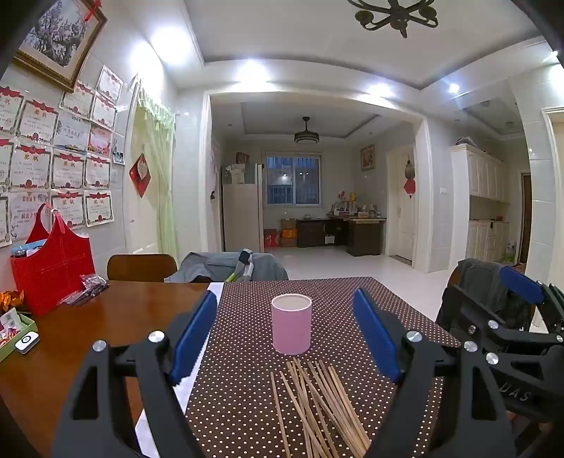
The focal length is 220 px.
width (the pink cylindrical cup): 77 mm.
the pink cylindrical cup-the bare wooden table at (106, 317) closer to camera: The pink cylindrical cup.
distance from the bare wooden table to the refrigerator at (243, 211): 3358 mm.
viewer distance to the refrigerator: 3732 mm.
